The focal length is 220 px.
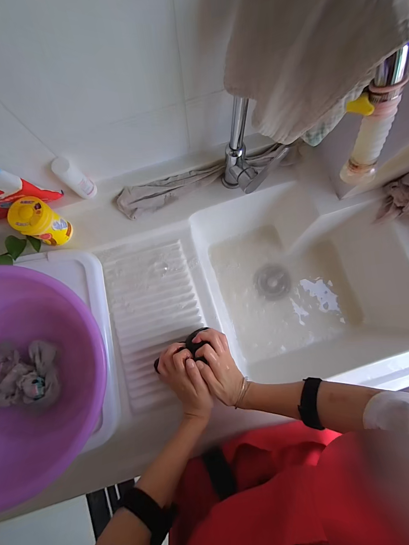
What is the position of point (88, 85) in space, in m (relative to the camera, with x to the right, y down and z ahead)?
(-0.206, -0.333, 0.394)

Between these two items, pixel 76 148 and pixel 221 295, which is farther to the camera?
pixel 221 295

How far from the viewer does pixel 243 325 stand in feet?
2.104

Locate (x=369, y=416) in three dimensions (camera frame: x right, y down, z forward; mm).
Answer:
(190, 166, 255)

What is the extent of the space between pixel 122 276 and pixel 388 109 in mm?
501

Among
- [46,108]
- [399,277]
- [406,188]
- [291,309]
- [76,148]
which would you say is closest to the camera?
[46,108]

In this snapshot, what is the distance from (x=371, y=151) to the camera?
26.3 centimetres

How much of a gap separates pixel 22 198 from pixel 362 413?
661 mm

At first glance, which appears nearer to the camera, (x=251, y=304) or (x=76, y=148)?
(x=76, y=148)

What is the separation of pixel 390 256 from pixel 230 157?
44.9 centimetres

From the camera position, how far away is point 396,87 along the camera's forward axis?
21.1 cm

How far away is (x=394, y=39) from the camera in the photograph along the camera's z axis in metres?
0.178

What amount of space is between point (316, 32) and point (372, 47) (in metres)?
0.051

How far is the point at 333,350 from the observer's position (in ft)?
1.987

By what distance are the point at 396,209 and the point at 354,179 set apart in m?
0.302

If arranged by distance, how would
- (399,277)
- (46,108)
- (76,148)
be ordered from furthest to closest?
(399,277) → (76,148) → (46,108)

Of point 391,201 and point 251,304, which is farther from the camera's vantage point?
point 251,304

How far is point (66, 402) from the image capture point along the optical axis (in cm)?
44.0

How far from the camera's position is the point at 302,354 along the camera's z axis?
0.626 meters

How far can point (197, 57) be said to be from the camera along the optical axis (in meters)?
0.329

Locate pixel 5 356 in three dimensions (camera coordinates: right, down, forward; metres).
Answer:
(-0.387, 0.163, 0.432)

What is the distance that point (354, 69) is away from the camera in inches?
8.36

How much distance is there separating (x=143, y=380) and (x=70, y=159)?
466mm
